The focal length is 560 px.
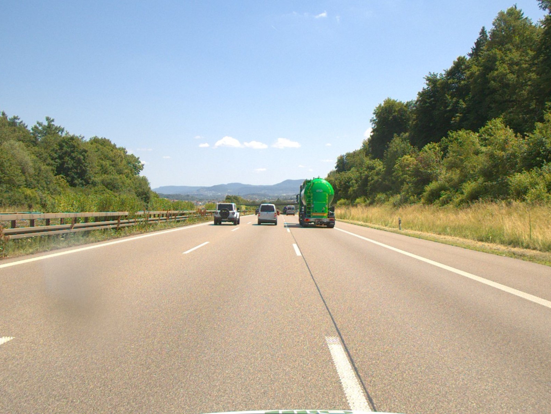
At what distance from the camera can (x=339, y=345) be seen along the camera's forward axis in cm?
609

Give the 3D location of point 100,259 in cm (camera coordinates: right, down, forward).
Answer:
(-484, 137, 1538)

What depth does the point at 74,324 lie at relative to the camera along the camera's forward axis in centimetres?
702

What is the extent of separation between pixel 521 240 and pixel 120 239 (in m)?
17.0

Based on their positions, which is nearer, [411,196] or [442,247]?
[442,247]

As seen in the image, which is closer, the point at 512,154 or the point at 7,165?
the point at 512,154

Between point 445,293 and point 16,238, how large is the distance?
1316 cm

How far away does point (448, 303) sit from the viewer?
889 cm

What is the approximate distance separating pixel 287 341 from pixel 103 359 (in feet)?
6.51

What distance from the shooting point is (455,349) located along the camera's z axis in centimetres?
606

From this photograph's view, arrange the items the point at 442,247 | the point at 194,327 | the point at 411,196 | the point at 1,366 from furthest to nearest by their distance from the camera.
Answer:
the point at 411,196 → the point at 442,247 → the point at 194,327 → the point at 1,366

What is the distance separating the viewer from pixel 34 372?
16.4 ft

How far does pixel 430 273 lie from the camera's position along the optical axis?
511 inches

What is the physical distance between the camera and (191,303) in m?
8.58

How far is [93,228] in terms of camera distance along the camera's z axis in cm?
2384

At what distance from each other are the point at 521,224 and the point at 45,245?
1917cm

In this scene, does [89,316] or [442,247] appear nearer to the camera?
[89,316]

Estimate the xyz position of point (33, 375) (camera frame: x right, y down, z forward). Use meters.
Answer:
(-2.13, 1.41, 4.91)

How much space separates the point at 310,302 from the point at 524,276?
6218mm

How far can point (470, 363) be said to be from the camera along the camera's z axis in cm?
552

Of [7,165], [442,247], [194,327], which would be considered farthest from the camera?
[7,165]

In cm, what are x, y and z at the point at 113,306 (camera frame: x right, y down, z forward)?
(-238, 140, 822)

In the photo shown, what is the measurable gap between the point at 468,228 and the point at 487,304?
22.4 metres
